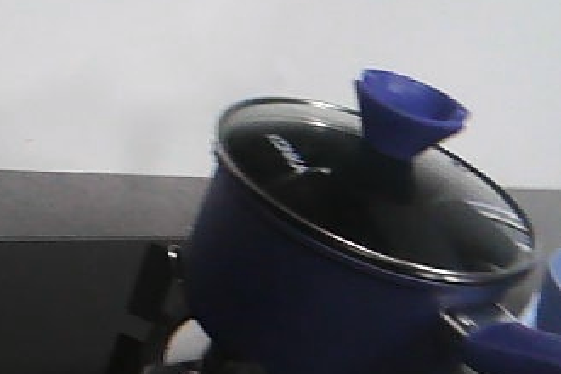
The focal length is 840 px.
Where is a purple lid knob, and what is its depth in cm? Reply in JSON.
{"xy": [407, 114], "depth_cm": 37.0}
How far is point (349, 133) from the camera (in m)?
0.430
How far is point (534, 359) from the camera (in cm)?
32.6
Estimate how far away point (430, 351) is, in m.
0.367
